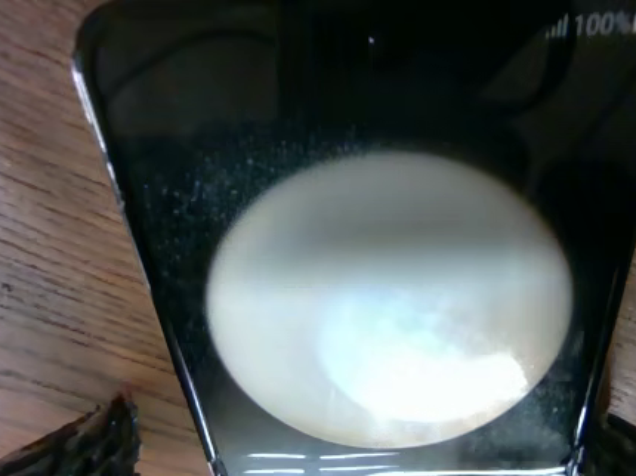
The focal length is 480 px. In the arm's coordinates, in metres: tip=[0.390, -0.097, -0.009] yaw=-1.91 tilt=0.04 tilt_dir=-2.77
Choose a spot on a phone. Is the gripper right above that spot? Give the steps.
Phone: pixel (238, 90)
Spot straight below the gripper: (364, 437)
Error right in the picture ≈ -0.017 m
Error up in the picture ≈ 0.065 m
Picture right, in the arm's axes = (cos(yaw), sin(yaw)) = (cos(-1.91), sin(-1.91)) = (-0.333, -0.943)
Picture up, in the arm's axes = (-sin(yaw), cos(yaw)) = (0.943, -0.333)
Move = error right · picture right + error up · picture up = -0.017 · (-0.333, -0.943) + 0.065 · (0.943, -0.333) = (0.067, -0.006) m
Target = tip + move = (0.390, -0.097) + (0.067, -0.006) = (0.457, -0.103) m
Distance to move = √(0.067² + (-0.006)²) = 0.067 m
Lined up (within 0.02 m)? 0.067 ≥ 0.02, so no
